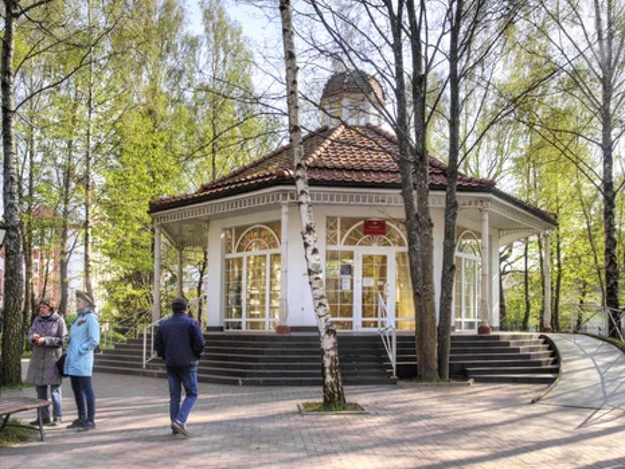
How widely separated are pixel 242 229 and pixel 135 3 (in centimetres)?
736

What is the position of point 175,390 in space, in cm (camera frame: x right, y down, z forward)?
(-160, 182, 761)

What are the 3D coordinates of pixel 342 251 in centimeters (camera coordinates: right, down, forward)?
(78, 46, 1693)

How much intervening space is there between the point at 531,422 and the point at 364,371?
16.7ft

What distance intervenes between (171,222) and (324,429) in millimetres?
12066

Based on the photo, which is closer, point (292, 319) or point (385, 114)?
point (385, 114)

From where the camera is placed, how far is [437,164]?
1829 centimetres

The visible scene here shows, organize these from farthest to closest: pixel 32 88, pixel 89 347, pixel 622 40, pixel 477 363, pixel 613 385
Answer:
pixel 32 88 → pixel 622 40 → pixel 477 363 → pixel 613 385 → pixel 89 347

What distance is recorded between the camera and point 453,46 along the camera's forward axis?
1306 centimetres

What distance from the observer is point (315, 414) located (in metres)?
9.09

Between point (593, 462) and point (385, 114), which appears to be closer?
point (593, 462)

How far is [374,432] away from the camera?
7914 mm

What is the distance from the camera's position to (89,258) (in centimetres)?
2337

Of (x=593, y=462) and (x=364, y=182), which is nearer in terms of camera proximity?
(x=593, y=462)

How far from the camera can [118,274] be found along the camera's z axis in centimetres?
2760

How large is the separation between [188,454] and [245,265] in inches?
463

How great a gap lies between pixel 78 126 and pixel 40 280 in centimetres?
1197

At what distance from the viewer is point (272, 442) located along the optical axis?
7263 mm

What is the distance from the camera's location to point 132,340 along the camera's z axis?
18.5m

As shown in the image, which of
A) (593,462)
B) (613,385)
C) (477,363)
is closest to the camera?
(593,462)

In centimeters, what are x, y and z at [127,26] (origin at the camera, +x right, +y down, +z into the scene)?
(-498, -559, 1743)

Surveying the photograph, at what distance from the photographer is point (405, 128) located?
43.3 feet

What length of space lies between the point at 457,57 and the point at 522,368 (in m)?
6.85
